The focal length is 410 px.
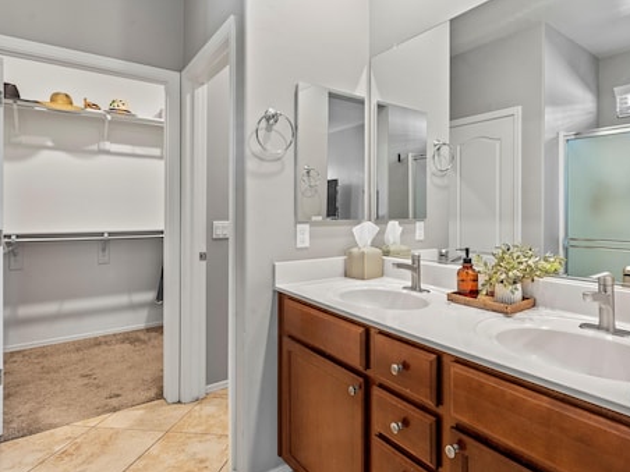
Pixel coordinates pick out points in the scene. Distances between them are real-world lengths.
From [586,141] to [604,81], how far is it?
184 mm

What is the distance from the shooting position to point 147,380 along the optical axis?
3.09m

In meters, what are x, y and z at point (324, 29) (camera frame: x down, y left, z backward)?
(-1.02, -0.06, -2.03)

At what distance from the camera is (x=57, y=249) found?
158 inches

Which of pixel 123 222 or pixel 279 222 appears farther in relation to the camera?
pixel 123 222

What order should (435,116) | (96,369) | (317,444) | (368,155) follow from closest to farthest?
(317,444) < (435,116) < (368,155) < (96,369)

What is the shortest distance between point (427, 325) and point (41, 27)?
2546 mm

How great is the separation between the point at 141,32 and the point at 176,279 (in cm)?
151

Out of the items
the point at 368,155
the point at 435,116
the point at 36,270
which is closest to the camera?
the point at 435,116

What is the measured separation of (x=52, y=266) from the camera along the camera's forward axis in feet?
13.1

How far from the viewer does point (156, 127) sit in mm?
4382

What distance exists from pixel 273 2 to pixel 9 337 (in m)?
3.59

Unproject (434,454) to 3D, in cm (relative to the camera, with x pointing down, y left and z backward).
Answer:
(57, -31, -102)

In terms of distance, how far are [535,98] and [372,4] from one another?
119 centimetres

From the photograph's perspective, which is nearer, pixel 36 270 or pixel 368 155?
pixel 368 155

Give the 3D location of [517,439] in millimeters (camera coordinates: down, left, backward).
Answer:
(430, -430, -806)

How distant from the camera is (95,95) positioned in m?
4.15

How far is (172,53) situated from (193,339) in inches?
70.9

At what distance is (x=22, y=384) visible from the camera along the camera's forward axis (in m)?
3.08

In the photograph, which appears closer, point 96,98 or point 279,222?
point 279,222

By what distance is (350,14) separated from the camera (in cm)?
212

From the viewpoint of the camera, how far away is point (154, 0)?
2.67 m

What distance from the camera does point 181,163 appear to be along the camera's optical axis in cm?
265
